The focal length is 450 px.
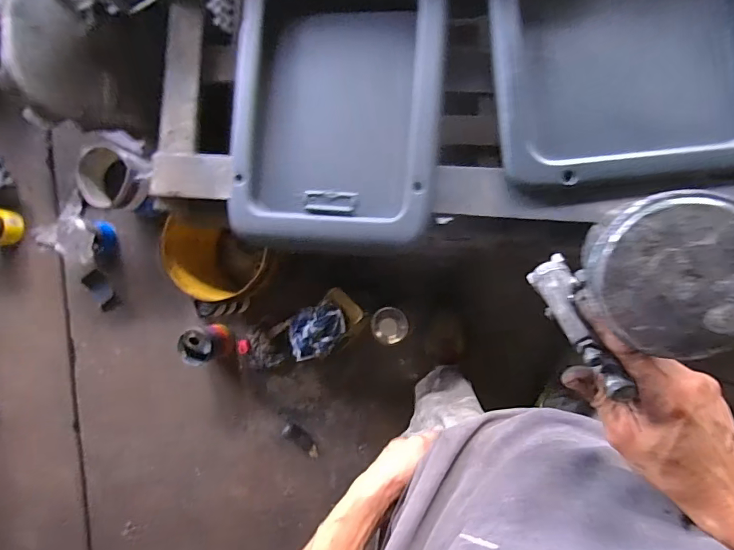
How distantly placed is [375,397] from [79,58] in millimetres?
993

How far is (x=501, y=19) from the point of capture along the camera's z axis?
58.5 centimetres

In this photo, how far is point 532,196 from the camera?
594mm

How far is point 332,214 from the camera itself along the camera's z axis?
646mm

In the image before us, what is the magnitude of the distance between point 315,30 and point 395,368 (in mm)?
852

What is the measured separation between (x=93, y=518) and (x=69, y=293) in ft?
2.273

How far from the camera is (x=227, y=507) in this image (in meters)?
1.335

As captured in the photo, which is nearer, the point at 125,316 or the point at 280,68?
the point at 280,68

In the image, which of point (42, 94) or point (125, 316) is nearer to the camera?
point (42, 94)

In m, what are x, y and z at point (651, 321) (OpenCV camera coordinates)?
(0.135, 0.022, 0.202)

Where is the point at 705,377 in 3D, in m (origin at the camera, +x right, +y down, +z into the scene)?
(0.219, 0.066, 0.273)

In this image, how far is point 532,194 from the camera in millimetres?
593

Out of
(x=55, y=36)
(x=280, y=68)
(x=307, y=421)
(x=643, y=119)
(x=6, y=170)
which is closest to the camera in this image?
(x=643, y=119)

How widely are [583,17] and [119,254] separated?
1.422 m

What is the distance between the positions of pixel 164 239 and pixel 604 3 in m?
0.979

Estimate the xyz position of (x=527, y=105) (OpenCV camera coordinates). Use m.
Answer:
(0.213, -0.224, 0.581)

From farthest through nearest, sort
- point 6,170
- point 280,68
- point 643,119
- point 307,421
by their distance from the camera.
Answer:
point 6,170
point 307,421
point 280,68
point 643,119

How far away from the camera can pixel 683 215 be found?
0.626 feet

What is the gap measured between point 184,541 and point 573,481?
1.333m

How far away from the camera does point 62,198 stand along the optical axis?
150.6 centimetres

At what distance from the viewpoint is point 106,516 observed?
1.468 metres

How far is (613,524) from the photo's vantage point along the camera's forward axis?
26.7 centimetres

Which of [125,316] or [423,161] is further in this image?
[125,316]
